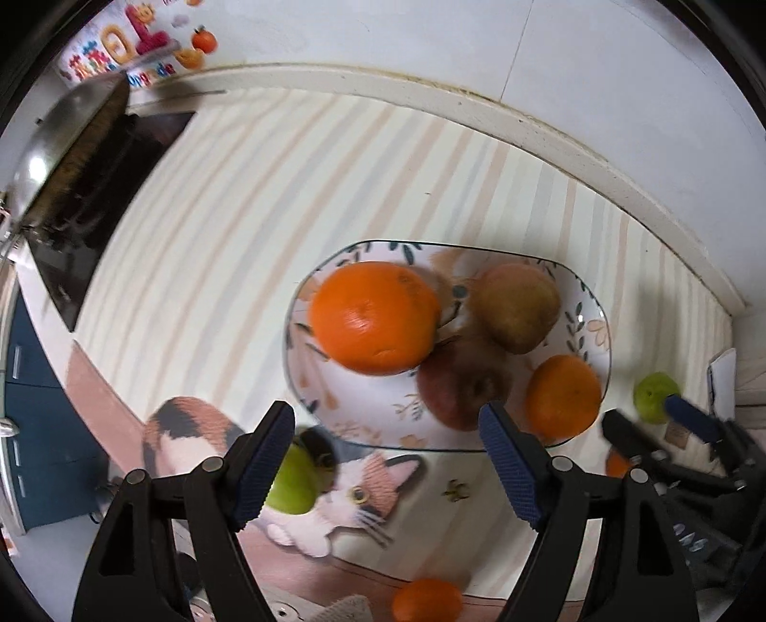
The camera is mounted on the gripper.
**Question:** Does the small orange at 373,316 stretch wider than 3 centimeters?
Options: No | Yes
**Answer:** Yes

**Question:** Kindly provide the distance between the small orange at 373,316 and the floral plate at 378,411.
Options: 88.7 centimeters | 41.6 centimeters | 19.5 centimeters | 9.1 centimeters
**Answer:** 9.1 centimeters

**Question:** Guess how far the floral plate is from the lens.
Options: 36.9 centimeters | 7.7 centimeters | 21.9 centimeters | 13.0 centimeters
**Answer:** 21.9 centimeters

